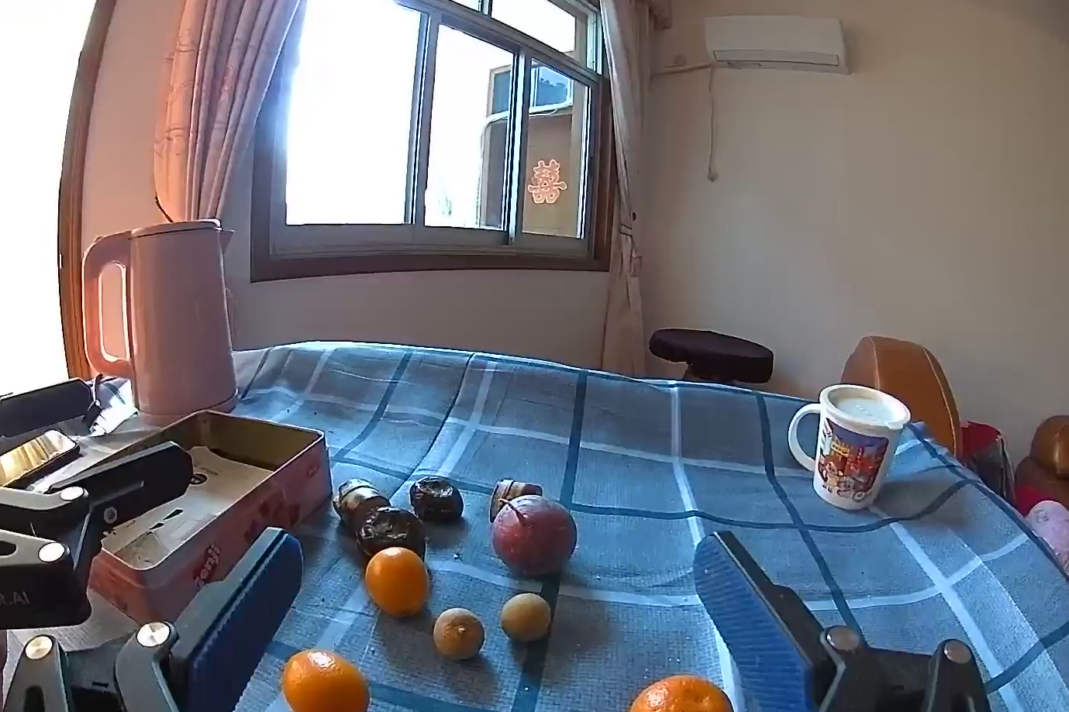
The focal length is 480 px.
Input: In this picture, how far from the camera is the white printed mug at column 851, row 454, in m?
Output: 0.336
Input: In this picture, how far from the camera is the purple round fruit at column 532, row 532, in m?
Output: 0.264
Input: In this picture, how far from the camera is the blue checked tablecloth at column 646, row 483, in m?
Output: 0.402
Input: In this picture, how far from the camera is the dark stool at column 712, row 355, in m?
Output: 1.918
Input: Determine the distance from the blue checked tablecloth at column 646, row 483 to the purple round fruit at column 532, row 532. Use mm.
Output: 177
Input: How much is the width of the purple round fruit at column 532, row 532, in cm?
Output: 5.1
